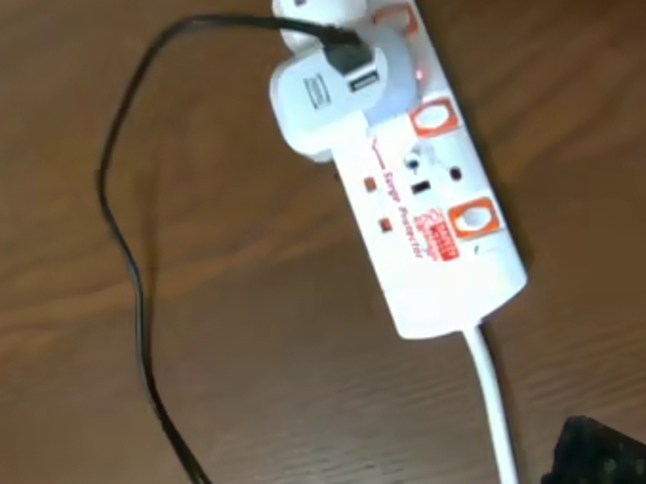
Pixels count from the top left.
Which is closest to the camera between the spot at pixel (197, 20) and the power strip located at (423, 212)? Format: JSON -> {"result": "power strip located at (423, 212)"}
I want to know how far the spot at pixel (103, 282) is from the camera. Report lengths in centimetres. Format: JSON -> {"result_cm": 38}
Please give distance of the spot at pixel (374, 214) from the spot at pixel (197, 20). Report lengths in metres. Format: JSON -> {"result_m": 0.17}
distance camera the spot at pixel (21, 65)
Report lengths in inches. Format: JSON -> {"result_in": 16}
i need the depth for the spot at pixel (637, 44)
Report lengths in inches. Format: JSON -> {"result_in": 13}
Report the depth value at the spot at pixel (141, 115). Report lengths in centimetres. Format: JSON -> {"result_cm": 38}
